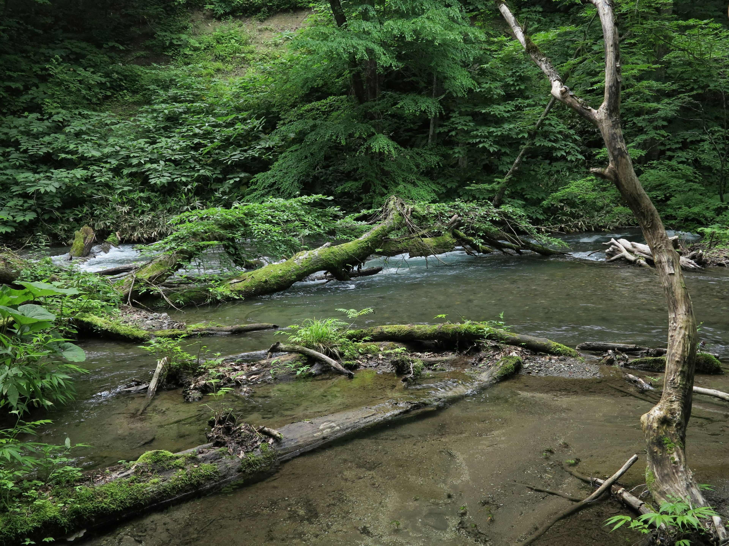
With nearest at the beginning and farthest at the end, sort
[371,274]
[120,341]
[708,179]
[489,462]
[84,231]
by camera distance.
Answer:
[489,462] < [120,341] < [371,274] < [84,231] < [708,179]

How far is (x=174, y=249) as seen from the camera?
788 centimetres

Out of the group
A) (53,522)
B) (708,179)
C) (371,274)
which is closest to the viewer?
(53,522)

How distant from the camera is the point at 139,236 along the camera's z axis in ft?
44.2

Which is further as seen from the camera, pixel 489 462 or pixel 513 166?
pixel 513 166

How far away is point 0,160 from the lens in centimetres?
1406

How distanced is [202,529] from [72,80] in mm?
21241

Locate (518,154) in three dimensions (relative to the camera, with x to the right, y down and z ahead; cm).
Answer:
(522, -404, 1505)

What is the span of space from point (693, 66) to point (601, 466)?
14.2 metres

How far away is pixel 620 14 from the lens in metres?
10.5

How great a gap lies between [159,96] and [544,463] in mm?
21376

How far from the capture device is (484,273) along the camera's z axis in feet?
33.6

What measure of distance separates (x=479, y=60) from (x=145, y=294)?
1428cm

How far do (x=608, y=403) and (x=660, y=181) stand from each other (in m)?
12.4

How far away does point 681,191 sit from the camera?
13.7 m

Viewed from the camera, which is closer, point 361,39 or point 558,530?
point 558,530

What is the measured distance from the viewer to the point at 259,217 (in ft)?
28.0

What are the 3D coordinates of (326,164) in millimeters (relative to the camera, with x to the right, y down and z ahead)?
(-1462, -4201, 17219)

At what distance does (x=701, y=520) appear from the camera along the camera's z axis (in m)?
2.08

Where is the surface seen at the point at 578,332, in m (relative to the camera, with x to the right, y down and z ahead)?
(2.95, 0.82, 6.13)

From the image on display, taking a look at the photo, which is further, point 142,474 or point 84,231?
point 84,231

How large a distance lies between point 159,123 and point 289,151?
266 inches

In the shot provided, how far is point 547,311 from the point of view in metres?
7.18
